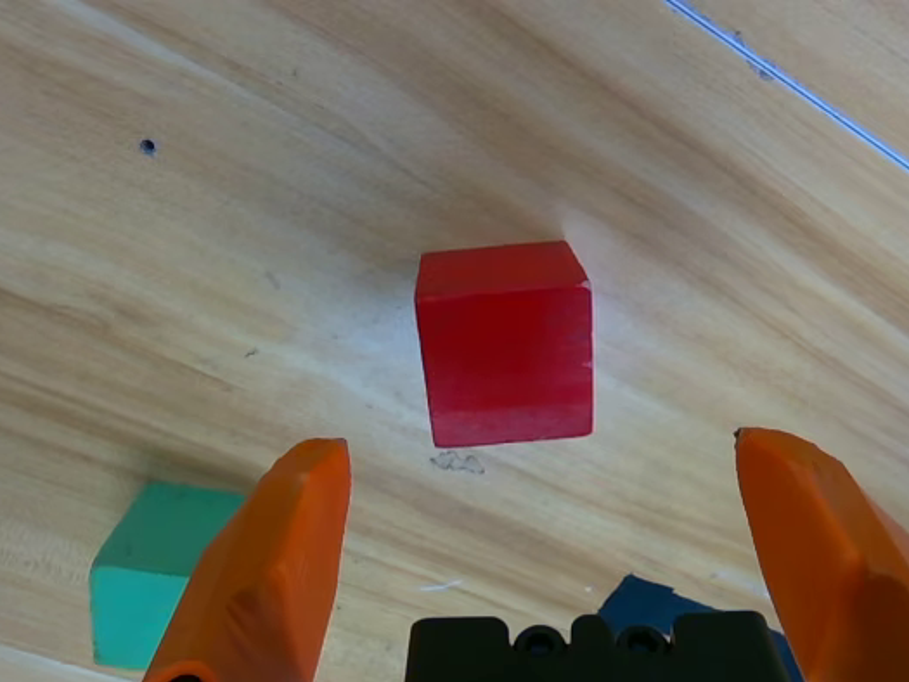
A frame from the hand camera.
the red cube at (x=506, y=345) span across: 4.0 cm
